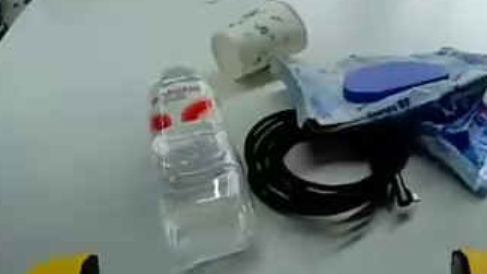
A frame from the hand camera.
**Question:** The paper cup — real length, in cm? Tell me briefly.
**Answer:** Roughly 9.6 centimeters.

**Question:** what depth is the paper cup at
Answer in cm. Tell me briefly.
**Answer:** Its depth is about 30.2 centimeters.

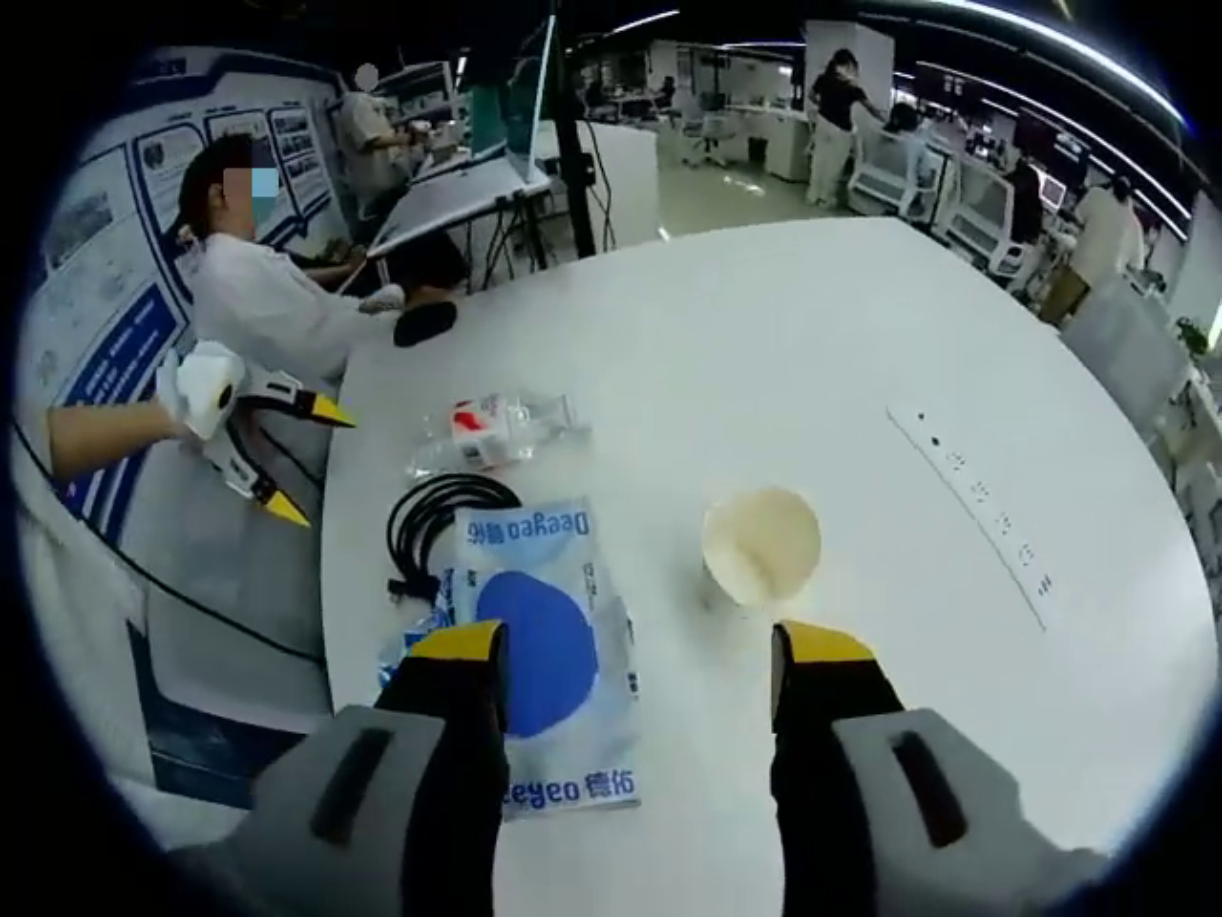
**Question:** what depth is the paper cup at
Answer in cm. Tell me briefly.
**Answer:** Its depth is about 21.2 centimeters.

